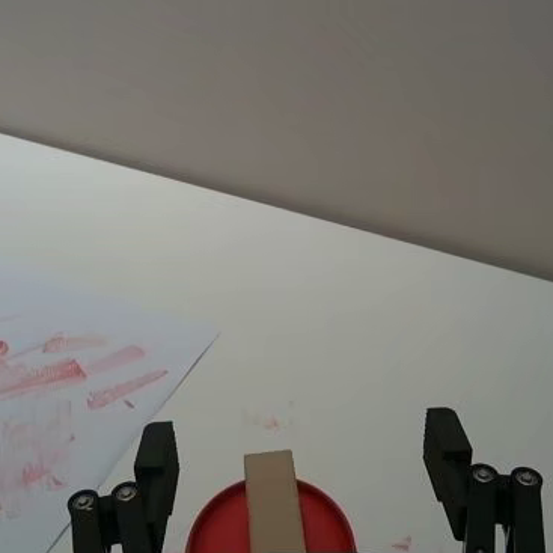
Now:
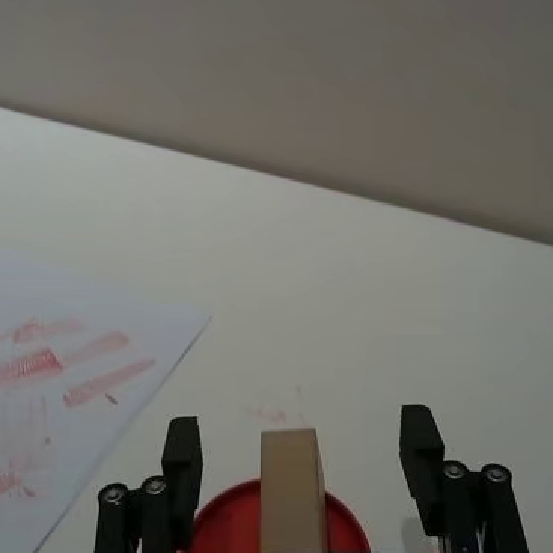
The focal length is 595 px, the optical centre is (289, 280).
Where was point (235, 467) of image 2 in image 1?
[237, 465]
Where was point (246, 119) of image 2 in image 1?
[252, 155]
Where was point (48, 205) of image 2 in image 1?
[72, 231]
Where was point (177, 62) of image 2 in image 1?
[190, 103]
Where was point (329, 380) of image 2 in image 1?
[322, 391]
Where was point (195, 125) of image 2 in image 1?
[206, 160]
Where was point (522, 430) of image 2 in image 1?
[492, 437]
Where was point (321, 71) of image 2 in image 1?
[321, 114]
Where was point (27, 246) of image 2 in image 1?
[54, 268]
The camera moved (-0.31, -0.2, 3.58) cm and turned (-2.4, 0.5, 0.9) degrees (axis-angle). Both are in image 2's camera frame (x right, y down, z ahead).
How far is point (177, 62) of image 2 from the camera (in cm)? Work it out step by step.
In image 1: (190, 103)
Lens distortion: small
With the camera's turn undone = (190, 103) rotated by (2.4, -0.5, -0.9) degrees = (180, 77)
Shift in y = 77 − 62 = 15 px
Pixels from centre = 77 − 280 = -203 px
Depth = (focal length × move down − pixels from centre × move ahead) ÷ shift = (595 × (-0.2) − (-203) × 3.58) ÷ 15 = (-119 − (-726.74)) ÷ 15 = 607.74 ÷ 15 = 40.5 cm
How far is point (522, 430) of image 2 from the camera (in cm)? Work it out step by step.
In image 1: (492, 437)
Lens distortion: small
With the camera's turn undone = (492, 437) rotated by (2.4, -0.5, -0.9) degrees = (486, 407)
Shift in x = 486 − 522 = -36 px
Pixels from centre = 486 − 289 = 197 px
Depth = (focal length × move right − pixels from centre × move ahead) ÷ shift = (595 × (-0.31) − 197 × 3.58) ÷ (-36) = (-184.45 − 705.26) ÷ (-36) = -889.71 ÷ (-36) = 24.7 cm
